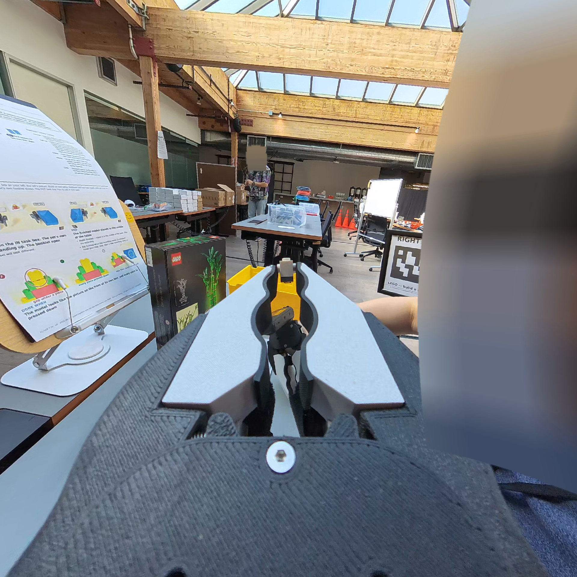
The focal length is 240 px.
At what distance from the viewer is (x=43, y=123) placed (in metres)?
0.48

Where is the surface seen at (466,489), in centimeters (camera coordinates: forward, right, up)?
(4.9, 3.6, -4.0)

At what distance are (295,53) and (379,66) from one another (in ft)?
4.19

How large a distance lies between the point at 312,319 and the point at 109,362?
61.2 cm

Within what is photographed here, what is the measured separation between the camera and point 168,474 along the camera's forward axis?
48 millimetres

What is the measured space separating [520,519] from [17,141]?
88.7 centimetres

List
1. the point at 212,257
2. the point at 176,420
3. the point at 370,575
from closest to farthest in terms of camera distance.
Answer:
the point at 370,575, the point at 176,420, the point at 212,257

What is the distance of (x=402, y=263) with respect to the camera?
109.2 centimetres

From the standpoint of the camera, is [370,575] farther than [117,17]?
No

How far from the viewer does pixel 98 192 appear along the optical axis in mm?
511

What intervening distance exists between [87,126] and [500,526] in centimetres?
633.8

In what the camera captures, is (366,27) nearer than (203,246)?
No

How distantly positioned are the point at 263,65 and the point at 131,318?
4.62 meters

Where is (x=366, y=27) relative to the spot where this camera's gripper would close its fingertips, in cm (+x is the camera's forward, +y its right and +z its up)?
(331.6, 112.2, 372.1)

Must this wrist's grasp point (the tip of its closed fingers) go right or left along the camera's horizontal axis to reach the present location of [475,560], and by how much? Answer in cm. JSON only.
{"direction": "right", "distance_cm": 3.0}

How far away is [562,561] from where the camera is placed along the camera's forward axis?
22.3 centimetres

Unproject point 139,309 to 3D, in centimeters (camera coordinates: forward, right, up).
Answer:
(75.5, -46.4, -6.7)

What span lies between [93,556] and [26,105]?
0.78 m

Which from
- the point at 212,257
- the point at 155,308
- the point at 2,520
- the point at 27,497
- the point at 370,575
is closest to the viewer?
the point at 370,575

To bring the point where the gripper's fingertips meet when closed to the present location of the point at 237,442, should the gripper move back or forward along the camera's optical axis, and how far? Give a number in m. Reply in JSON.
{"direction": "back", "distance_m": 0.100}

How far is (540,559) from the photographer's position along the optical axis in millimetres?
240

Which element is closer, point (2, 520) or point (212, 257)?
point (2, 520)

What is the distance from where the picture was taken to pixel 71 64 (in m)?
3.92

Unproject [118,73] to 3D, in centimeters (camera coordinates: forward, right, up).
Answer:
(484.0, -339.8, 429.3)

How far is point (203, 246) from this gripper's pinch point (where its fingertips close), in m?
0.47

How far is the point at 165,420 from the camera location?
0.06 meters

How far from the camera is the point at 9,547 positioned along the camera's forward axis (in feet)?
0.87
